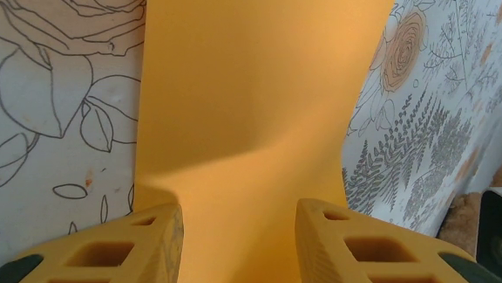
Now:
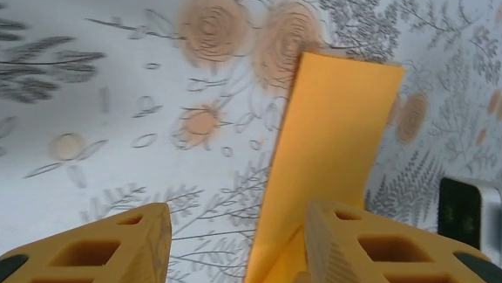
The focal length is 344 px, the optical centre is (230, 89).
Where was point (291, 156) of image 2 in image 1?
[182, 178]
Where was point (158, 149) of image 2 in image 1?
out of view
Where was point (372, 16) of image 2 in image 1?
out of view
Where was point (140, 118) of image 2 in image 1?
out of view
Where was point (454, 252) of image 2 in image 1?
on the gripper
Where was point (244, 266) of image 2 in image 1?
out of view
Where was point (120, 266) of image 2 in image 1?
on the gripper
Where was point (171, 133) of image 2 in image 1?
out of view
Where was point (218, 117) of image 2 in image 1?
out of view
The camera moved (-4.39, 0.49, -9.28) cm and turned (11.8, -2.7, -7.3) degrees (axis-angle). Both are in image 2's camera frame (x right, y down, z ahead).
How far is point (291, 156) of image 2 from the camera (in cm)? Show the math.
Same point in image 1: (182, 178)
Lens distortion: small
With the camera's turn undone = (182, 178) rotated by (-11.8, 2.7, 7.3) degrees = (179, 251)
Disparity in x = 179 - 291 = -112 px
Pixels from centre = 179 - 230 = -51 px
Depth = (focal length · move right - pixels from centre · move ahead) / disparity = (344 · (-4.39) - (-51) · (-9.28)) / (-112) = (-1510.16 - 473.28) / (-112) = -1983.44 / (-112) = 17.7 cm
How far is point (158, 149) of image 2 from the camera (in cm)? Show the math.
Same point in image 1: out of view, so can't triangulate
Estimated depth ≈ 12.9 cm
